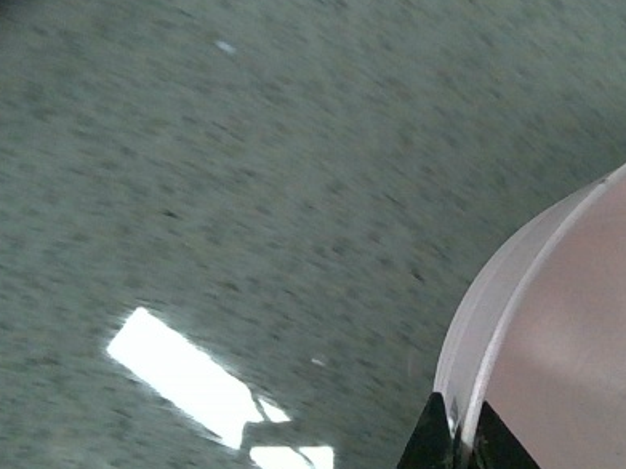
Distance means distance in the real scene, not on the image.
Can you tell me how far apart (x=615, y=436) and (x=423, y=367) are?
0.173ft

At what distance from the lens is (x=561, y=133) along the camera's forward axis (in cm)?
17.9

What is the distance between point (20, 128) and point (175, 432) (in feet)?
0.318

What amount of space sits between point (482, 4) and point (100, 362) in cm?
15.0

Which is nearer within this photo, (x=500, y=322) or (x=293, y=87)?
(x=500, y=322)

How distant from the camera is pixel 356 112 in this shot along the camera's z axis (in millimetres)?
186

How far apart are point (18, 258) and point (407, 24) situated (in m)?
0.129

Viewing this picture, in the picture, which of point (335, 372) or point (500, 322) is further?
point (335, 372)

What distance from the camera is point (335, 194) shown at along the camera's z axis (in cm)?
18.3

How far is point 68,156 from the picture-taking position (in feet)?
0.625

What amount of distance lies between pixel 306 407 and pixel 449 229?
0.064 m

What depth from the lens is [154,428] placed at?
0.179 metres

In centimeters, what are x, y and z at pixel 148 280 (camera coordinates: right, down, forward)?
(-4.6, 1.3, 18.5)

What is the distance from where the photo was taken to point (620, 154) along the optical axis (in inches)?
6.91

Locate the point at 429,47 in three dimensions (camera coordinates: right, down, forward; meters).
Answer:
(0.034, -0.055, 0.187)

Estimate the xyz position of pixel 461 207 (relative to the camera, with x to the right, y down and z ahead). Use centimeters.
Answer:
(4.2, -0.8, 17.9)

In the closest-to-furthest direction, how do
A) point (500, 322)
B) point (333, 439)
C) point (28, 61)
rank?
point (500, 322) → point (333, 439) → point (28, 61)

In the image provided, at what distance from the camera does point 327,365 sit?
0.581ft

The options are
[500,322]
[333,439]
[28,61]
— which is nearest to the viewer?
[500,322]

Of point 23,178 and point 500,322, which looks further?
point 23,178

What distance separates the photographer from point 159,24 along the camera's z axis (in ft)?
0.639

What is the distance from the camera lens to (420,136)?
0.601ft
